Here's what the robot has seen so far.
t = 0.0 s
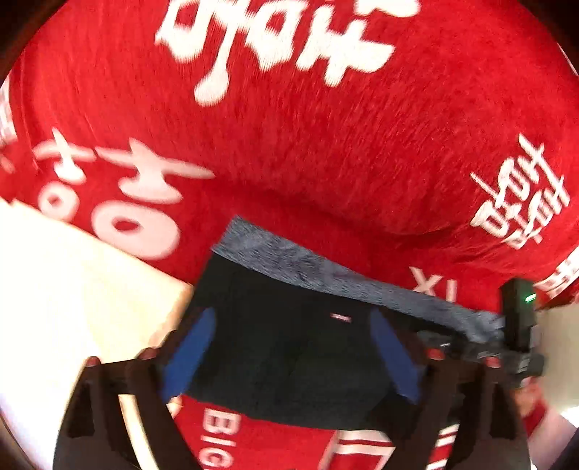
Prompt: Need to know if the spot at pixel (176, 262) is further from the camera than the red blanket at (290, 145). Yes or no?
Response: Yes.

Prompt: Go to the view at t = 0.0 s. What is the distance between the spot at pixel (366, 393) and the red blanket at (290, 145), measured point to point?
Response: 0.274 metres.

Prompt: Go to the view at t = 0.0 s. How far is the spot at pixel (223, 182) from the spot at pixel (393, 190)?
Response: 0.192 metres.

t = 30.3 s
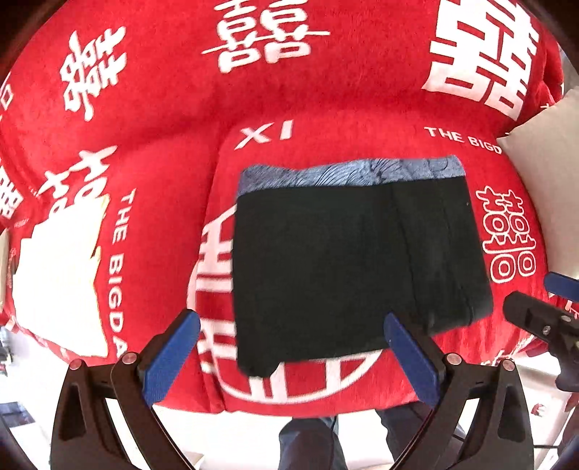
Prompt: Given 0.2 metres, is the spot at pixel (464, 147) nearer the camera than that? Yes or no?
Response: No.

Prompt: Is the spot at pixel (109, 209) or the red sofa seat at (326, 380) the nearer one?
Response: The red sofa seat at (326, 380).

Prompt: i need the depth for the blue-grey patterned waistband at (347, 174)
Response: 0.218 metres.

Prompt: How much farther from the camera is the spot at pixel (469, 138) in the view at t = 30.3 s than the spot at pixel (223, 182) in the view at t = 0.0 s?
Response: 0.064 metres.

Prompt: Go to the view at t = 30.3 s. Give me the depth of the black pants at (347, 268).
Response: 0.197 metres.

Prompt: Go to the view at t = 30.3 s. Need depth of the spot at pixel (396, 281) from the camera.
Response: 0.190 metres.

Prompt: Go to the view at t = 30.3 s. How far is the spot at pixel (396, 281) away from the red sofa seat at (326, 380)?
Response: 0.152 metres.

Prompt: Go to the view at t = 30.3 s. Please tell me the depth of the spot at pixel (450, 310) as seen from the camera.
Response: 0.173 metres.

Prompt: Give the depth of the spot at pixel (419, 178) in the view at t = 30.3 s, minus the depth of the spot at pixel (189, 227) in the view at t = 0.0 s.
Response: -0.040 metres.

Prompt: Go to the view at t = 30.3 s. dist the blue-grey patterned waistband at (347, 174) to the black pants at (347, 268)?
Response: 0.098 metres.

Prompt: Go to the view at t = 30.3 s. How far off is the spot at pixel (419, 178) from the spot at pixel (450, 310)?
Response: 0.142 metres.

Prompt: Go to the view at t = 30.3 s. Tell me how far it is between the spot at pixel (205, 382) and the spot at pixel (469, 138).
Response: 0.659 metres.

